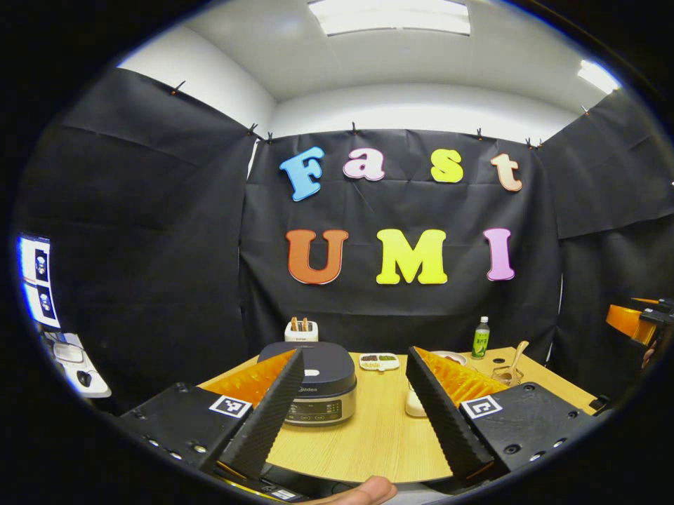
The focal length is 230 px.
what is distance of the small tray near (379, 361) to the camera
Reply in plain English. 790 mm.
Compute the depth of the spoon near (518, 354) in camera coordinates. Reply in plain English. The camera is 415 mm from the spoon near (518, 354).
Distance of the white box near (301, 330) from the lens? Reply in plain English. The camera is 809 mm from the white box near (301, 330).
Which is nearest the camera out of the dark-lidded rice cooker near (319, 382) and point (291, 261)? Reply in plain English. The dark-lidded rice cooker near (319, 382) is closer.
From the camera's point of view, how much farther is point (340, 126) than point (470, 199)? Reply in plain English. Approximately 246 mm.
